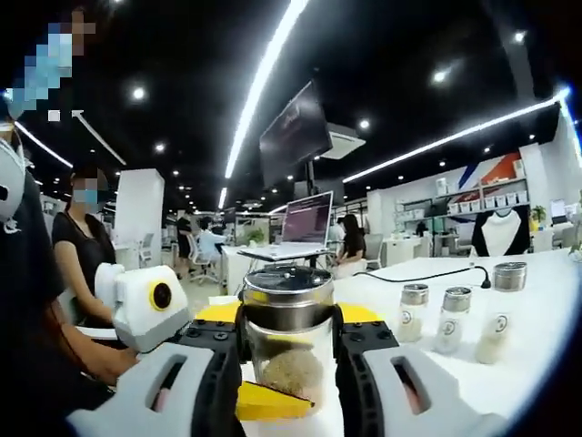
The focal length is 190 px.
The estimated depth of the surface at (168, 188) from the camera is 5.36 m.
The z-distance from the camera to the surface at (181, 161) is 4.09 m.
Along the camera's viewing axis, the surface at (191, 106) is 2.38 m out.
